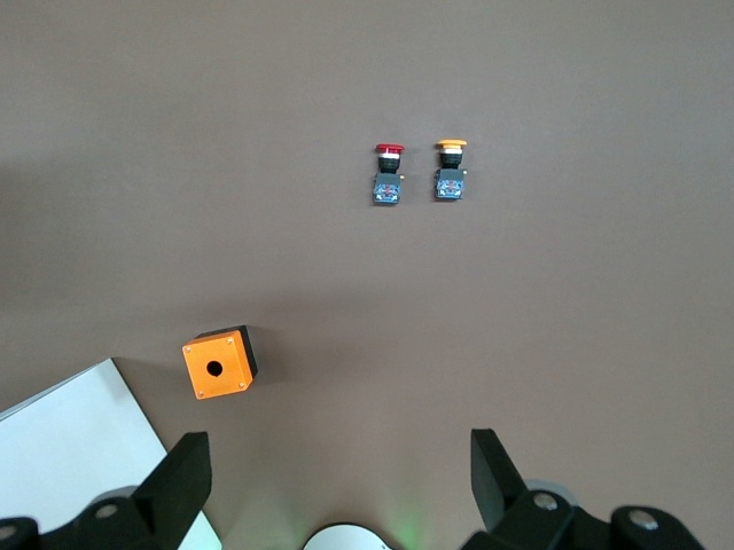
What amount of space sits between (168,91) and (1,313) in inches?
16.18

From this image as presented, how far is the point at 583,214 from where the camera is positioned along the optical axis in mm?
622

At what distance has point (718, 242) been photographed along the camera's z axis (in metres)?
0.626

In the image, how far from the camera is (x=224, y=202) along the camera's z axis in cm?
62.4

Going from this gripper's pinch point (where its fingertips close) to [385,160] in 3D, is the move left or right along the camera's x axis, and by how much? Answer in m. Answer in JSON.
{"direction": "right", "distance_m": 0.032}

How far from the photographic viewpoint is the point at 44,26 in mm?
589

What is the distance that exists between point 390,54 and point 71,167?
47.0cm

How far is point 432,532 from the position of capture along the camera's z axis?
0.703 m

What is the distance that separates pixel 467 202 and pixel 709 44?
0.376 meters

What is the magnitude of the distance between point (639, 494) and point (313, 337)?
56.6 centimetres

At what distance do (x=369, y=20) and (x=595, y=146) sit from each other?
13.80 inches

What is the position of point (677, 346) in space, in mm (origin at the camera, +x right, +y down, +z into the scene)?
(456, 104, 651)

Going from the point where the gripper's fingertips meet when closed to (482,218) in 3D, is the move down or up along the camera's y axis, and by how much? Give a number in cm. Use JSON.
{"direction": "up", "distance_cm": 14.2}

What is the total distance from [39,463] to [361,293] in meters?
0.420

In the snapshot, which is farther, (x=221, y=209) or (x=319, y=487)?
(x=319, y=487)

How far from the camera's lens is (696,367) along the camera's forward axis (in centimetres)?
65.6

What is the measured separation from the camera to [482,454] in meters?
0.135

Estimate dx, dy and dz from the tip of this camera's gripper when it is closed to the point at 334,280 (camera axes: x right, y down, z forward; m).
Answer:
(-0.040, -0.055, 0.476)

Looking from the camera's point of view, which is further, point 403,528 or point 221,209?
point 403,528

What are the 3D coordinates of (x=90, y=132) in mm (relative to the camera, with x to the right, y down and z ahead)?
(-388, -201, 610)

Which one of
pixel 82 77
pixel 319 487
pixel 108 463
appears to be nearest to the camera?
pixel 108 463

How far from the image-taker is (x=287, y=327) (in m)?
0.652

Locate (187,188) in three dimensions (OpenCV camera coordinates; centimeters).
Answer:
(-25.6, -12.4, 62.1)

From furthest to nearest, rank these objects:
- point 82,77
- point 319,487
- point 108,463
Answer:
point 319,487 > point 82,77 > point 108,463

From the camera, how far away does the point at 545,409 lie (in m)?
0.669

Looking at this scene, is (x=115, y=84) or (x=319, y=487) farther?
(x=319, y=487)

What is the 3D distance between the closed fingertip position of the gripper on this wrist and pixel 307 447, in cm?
56.3
